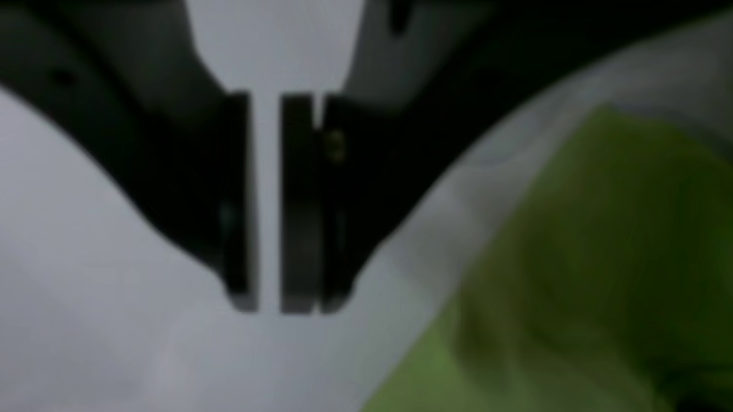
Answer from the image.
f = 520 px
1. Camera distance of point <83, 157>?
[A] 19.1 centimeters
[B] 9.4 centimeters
[A]
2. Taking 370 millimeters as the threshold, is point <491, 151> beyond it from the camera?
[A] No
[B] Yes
[A]
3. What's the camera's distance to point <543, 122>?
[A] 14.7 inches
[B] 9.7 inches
[B]
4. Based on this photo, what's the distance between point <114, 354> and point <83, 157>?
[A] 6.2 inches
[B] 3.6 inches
[B]
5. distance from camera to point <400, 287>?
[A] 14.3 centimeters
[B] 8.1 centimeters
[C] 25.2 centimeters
[C]
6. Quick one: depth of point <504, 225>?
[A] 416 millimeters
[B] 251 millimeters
[B]
